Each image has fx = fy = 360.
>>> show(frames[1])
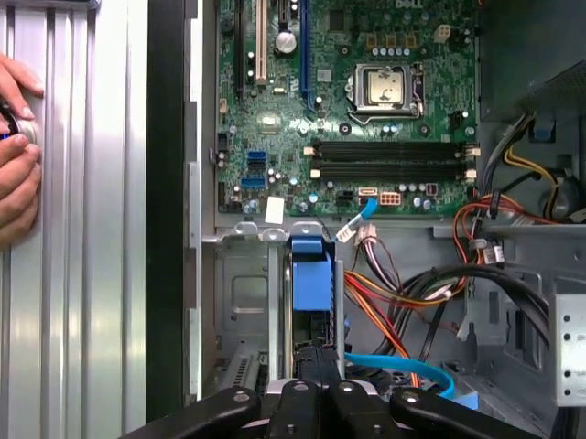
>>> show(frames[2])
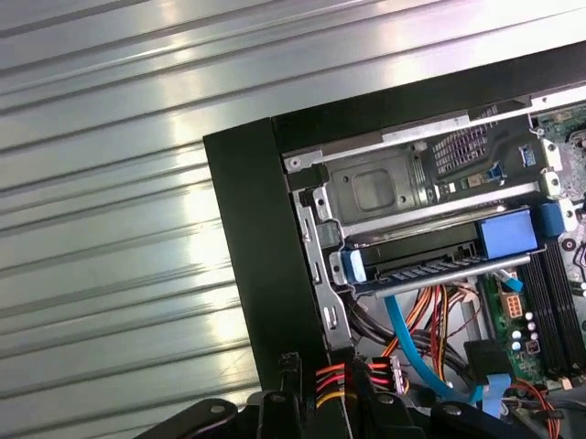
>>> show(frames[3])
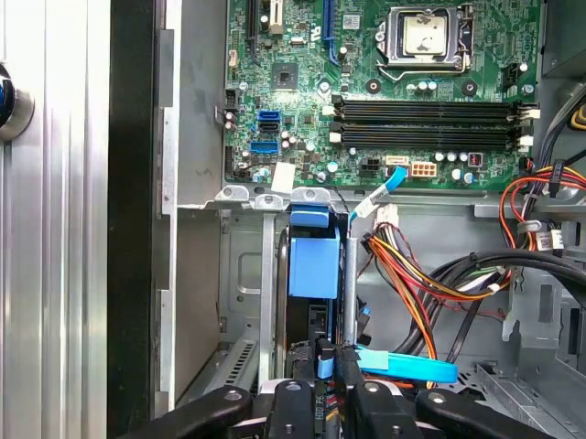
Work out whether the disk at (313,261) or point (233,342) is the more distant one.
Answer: Point (233,342).
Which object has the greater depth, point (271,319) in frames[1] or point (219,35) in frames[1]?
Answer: Point (219,35) in frames[1].
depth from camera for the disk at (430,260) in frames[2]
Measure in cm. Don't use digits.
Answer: Twenty centimetres.
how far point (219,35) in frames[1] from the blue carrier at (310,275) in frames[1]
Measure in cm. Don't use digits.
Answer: Twenty-seven centimetres.
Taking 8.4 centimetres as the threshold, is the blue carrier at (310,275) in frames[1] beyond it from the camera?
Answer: Yes.
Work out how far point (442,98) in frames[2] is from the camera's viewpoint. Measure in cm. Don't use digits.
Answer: Eighteen centimetres.
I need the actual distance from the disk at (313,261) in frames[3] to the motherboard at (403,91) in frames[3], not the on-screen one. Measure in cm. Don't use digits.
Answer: Twenty centimetres.
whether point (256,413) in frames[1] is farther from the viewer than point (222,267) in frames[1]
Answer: No.
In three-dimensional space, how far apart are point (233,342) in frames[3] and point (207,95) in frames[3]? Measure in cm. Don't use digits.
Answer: Twenty-one centimetres.
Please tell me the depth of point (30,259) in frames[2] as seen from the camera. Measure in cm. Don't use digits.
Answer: Thirty-six centimetres.
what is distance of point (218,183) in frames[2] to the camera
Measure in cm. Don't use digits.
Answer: Eighteen centimetres.
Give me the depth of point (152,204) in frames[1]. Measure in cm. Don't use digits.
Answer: Eighteen centimetres.
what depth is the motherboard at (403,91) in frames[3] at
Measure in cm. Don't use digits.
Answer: Twenty-nine centimetres.
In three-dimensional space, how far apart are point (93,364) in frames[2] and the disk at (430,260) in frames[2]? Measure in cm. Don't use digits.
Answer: Thirty-four centimetres.
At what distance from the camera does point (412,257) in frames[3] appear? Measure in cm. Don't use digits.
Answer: Twenty-nine centimetres.
